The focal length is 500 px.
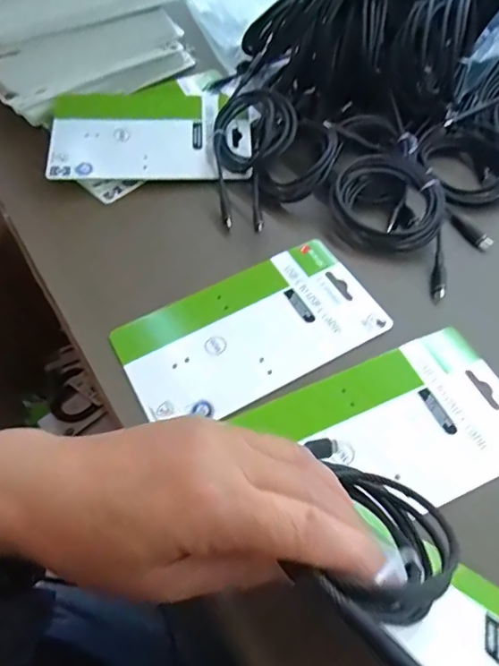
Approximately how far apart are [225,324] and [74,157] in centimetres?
22.4

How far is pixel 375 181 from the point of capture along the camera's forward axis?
0.41 meters

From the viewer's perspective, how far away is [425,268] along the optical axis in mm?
378

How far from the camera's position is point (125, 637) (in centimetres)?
38.9

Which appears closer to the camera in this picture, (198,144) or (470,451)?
(470,451)

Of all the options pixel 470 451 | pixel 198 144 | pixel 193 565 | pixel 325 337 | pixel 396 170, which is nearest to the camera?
pixel 193 565

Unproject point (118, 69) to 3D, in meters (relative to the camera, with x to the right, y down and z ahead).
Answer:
(-0.130, -0.261, 0.493)

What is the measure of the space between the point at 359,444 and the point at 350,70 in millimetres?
320

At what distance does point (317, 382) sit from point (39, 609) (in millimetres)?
268

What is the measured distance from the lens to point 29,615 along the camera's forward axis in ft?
1.21

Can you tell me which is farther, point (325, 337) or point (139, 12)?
point (139, 12)

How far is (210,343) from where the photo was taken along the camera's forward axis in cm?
35.0

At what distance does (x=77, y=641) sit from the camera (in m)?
0.38

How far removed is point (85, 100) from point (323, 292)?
32.0cm

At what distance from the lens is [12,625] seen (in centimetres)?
36.3

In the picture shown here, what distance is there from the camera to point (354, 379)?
0.33 m

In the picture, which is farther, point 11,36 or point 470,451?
point 11,36

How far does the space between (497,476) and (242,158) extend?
12.75 inches

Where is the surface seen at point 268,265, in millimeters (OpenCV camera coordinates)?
(15, -52, 385)

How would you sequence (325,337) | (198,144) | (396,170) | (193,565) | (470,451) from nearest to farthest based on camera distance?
(193,565), (470,451), (325,337), (396,170), (198,144)

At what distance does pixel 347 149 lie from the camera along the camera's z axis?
0.45 meters

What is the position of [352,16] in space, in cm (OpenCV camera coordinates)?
(8.4, -25.8, 40.7)

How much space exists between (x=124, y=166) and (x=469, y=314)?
0.32 metres
